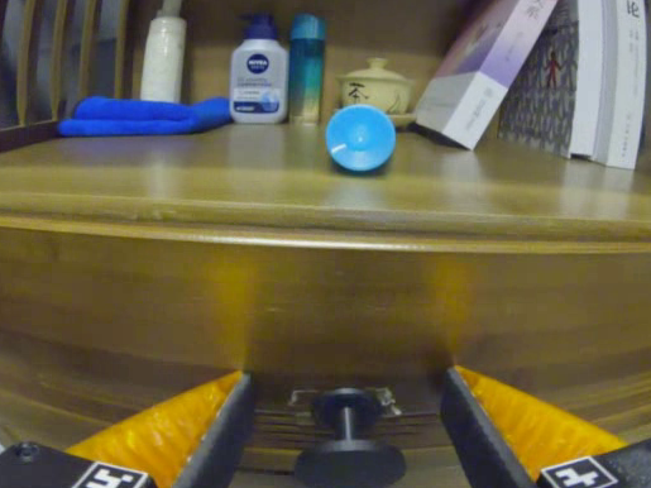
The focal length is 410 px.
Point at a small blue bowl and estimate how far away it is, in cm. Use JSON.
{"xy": [360, 134], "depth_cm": 17.3}
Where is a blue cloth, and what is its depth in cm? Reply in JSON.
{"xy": [108, 115], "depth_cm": 30.2}
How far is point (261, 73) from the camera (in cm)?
39.4
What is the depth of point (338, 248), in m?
0.115
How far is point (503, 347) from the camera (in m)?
0.134
